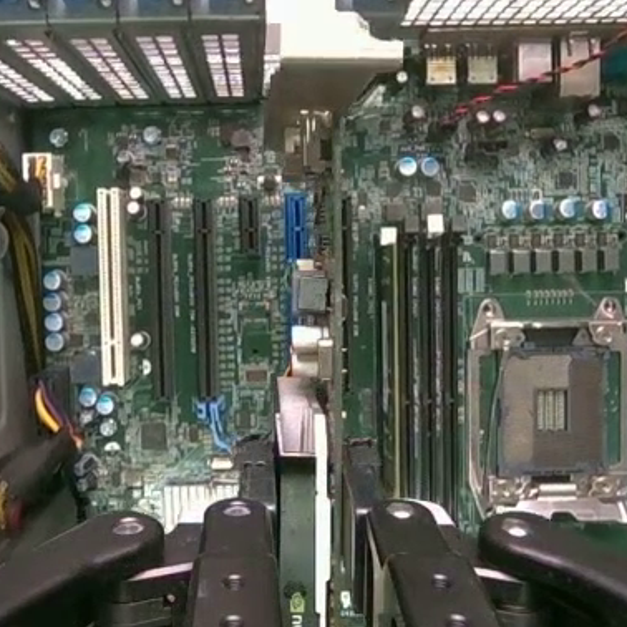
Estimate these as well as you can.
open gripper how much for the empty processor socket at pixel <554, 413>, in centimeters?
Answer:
Approximately 4.8 cm
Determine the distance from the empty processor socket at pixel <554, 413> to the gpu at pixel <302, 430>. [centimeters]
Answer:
Approximately 20.8 cm
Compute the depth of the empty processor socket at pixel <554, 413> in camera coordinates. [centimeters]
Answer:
Approximately 30.3 cm
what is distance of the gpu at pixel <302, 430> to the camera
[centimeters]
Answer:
Approximately 14.1 cm
